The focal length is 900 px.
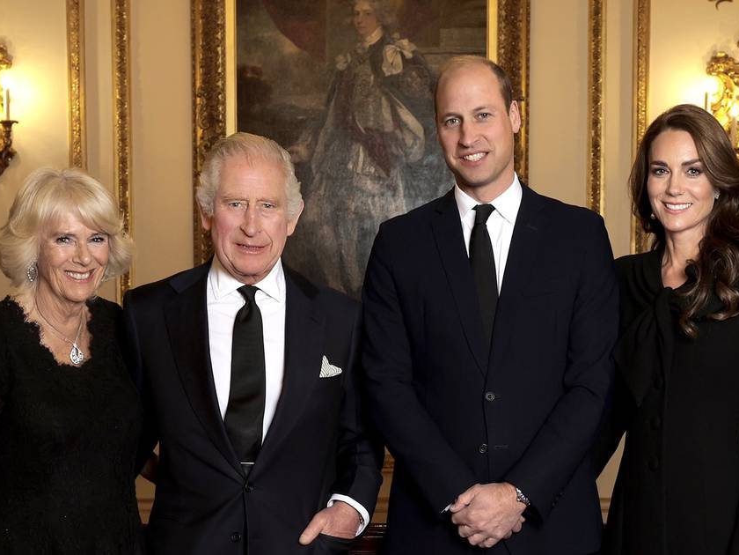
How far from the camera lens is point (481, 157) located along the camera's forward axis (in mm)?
2400

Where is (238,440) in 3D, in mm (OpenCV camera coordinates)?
(-330, 412, 2270)

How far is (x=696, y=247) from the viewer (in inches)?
98.5

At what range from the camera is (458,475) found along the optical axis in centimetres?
224

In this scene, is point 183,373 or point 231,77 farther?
point 231,77

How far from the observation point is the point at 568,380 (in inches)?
92.2

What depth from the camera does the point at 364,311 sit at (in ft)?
8.27

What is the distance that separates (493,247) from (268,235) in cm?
61

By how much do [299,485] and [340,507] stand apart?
0.13 meters

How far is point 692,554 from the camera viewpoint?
228 cm

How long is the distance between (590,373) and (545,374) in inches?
4.6

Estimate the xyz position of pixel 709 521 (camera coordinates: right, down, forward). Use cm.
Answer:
(85, 61, 228)

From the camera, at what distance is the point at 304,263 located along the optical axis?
213 inches

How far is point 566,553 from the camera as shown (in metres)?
2.30

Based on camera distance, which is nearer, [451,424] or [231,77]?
[451,424]

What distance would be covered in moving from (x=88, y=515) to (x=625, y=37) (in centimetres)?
442

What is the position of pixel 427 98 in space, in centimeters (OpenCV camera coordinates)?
(34, -107, 539)

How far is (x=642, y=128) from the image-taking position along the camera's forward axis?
539cm

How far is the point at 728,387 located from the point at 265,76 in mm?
3741

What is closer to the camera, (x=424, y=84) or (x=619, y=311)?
(x=619, y=311)

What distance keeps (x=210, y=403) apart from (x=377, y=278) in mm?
591
